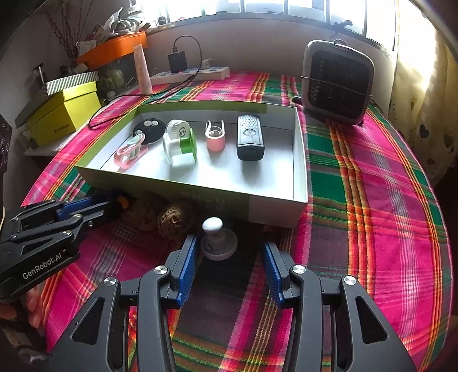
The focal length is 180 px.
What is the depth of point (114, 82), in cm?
42.8
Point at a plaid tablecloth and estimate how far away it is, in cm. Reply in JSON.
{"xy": [372, 200], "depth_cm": 13.9}
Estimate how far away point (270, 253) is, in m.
0.094
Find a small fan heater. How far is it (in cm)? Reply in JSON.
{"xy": [338, 83], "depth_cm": 18.7}
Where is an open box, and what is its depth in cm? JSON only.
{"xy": [275, 211], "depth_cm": 11.6}
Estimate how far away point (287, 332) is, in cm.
8.2
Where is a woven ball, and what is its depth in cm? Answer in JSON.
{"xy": [175, 219], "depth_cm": 11.1}
